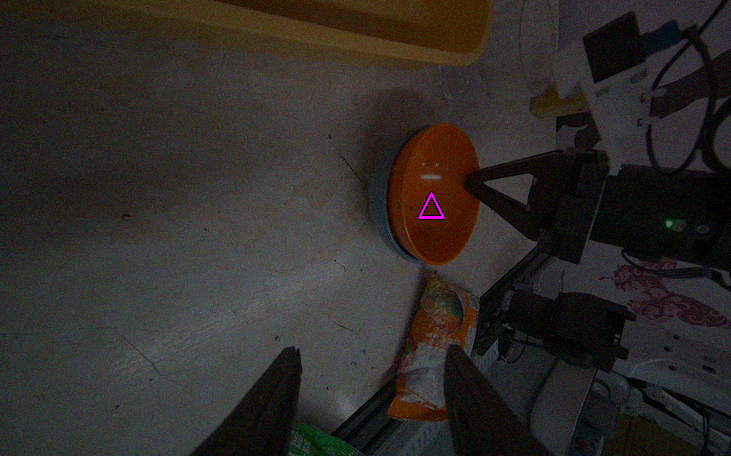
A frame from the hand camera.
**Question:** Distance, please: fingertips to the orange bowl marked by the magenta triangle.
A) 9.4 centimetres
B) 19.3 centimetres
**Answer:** B

